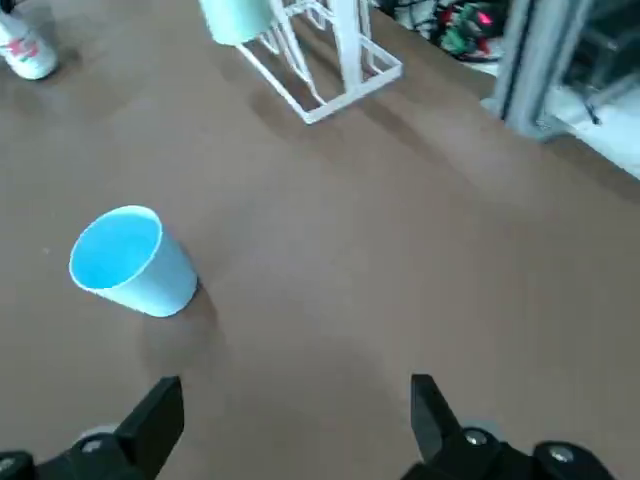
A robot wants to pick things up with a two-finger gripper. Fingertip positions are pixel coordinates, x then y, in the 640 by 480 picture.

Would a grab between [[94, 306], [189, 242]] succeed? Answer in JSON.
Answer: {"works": true}

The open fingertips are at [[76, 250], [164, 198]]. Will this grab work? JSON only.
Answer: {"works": false, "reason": "slips"}

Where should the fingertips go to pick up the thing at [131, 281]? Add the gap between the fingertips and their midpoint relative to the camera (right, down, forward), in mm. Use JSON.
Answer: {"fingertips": [[95, 307], [175, 223]], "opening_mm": 90, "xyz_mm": [-151, 18, 317]}

